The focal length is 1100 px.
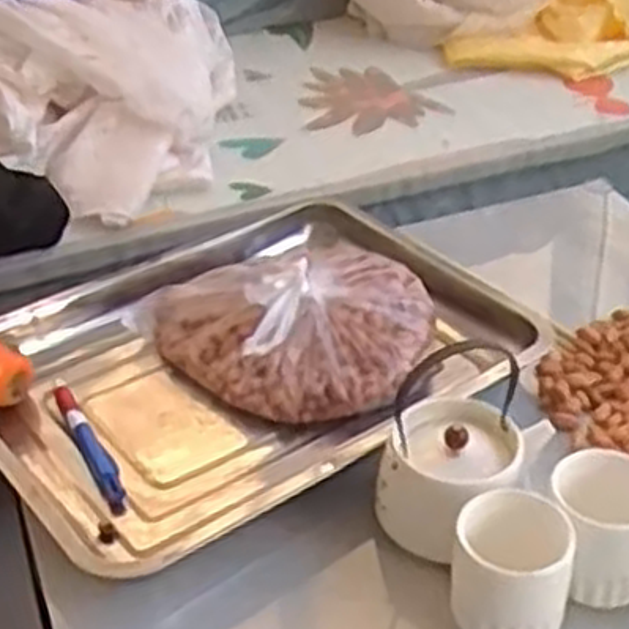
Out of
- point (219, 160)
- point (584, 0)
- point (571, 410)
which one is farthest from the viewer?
point (584, 0)

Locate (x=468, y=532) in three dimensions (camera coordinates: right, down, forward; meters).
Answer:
(0.085, 0.119, 0.617)

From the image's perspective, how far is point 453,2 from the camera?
1481 mm

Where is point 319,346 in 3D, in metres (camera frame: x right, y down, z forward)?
(0.003, 0.022, 0.799)

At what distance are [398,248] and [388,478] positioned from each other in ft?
0.839

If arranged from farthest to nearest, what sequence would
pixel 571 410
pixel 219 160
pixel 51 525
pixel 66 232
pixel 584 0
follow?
pixel 584 0
pixel 219 160
pixel 66 232
pixel 571 410
pixel 51 525

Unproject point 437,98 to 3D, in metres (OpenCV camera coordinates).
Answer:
(0.152, -0.267, 1.355)

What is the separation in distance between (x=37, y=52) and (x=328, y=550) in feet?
2.386

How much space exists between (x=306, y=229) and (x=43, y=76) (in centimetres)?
42.3

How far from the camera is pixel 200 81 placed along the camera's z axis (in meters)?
1.369

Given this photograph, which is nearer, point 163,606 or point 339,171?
point 163,606

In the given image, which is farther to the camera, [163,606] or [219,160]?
[219,160]

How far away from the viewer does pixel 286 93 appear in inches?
56.10

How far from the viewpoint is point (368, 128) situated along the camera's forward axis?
1.284 m

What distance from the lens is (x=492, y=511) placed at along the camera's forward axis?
62.9cm

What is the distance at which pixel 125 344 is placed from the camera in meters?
0.859

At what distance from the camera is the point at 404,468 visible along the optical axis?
67.6cm

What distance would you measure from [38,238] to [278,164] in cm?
28.9

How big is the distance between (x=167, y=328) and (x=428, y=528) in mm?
289

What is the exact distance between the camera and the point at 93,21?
4.174ft

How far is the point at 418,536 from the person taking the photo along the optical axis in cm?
67.5

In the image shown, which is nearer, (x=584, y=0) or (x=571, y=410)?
(x=571, y=410)

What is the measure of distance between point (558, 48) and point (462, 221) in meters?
0.501
